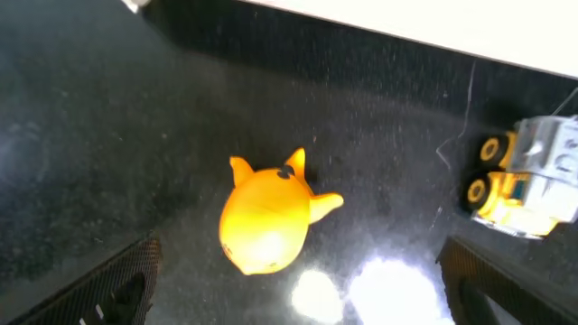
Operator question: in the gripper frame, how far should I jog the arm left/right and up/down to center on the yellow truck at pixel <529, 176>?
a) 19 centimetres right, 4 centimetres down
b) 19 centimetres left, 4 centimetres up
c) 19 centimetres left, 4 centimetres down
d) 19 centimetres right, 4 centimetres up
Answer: a
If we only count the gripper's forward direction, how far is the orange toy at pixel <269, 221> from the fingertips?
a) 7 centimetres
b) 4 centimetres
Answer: a
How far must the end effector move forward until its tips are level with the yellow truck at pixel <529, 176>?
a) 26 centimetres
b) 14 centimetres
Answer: b
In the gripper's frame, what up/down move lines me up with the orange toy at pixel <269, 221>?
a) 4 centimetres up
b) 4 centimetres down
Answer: b
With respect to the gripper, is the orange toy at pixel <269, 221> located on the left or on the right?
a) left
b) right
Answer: a
